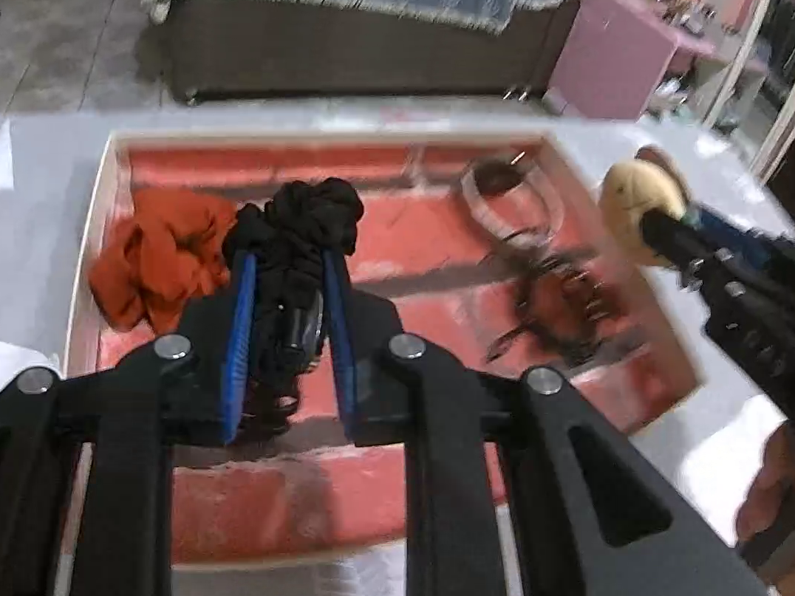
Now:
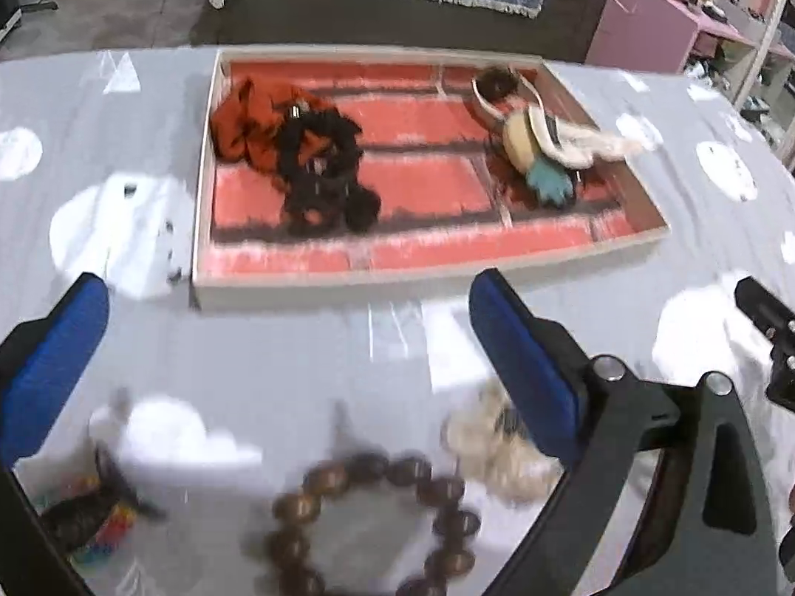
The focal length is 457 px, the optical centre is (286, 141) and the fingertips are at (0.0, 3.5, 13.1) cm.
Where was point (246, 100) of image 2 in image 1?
[136, 256]
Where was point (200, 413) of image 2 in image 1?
out of view
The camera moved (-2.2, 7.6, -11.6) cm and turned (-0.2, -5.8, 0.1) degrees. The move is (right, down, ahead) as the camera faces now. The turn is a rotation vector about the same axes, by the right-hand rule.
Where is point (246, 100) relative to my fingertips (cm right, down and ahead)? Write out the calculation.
In image 1: (136, 256)
Lens distortion: small
With the camera's turn undone = (136, 256) rotated by (0.2, 5.8, -0.1) degrees = (186, 251)
Disparity in y = 251 - 100 = 151 px
Pixels from centre = 251 - 141 = 110 px
Depth = (focal length × move down - pixels from centre × move ahead) / disparity = (457 × 7.6 - 110 × (-11.6)) / 151 = (3473.2 - (-1276)) / 151 = 4749.2 / 151 = 31.5 cm
Right of the camera = (x - centre x) × depth / focal length = (246 - 286) × 31.5 / 457 = -2.8 cm
Down from the camera = (y - centre y) × depth / focal length = (100 - 141) × 31.5 / 457 = -2.8 cm
From the fingertips = (right, down, depth) - fingertips = (-2.8, -2.8, 31.5) - (0.0, 3.5, 13.1) = (-2.8, -6.3, 18.4) cm
Is that point where the fingertips would close? no
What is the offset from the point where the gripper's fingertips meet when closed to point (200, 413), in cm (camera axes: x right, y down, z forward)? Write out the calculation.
In image 1: out of view, so can't triangulate
Depth ≈ 19.5 cm
Right of the camera ≈ -4.3 cm
Down from the camera ≈ 13.5 cm
From the fingertips = (right, down, depth) - fingertips = (-4.3, 13.5, 19.5) - (0.0, 3.5, 13.1) = (-4.3, 10.0, 6.4) cm
Is that point where the fingertips would close? no
